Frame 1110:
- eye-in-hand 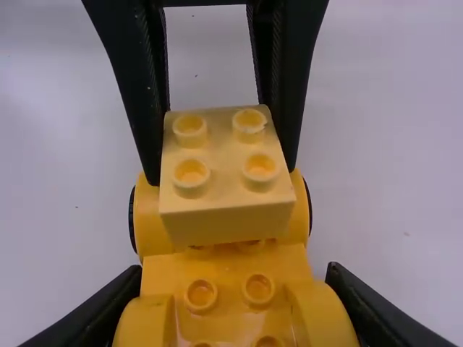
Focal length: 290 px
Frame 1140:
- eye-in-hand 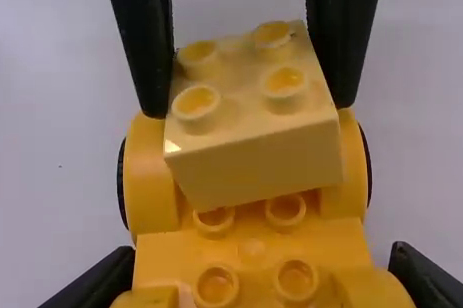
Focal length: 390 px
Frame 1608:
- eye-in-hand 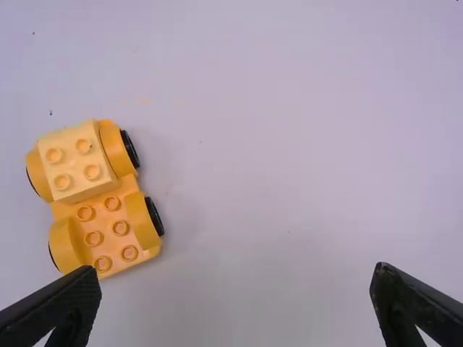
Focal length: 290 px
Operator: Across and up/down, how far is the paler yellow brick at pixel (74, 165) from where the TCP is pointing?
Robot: left by 8.8 centimeters, then up by 1.0 centimeters
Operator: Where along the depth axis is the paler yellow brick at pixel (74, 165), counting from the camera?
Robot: around 15.5 centimeters
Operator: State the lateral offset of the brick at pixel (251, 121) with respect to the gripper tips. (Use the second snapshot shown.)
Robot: left by 0.2 centimeters
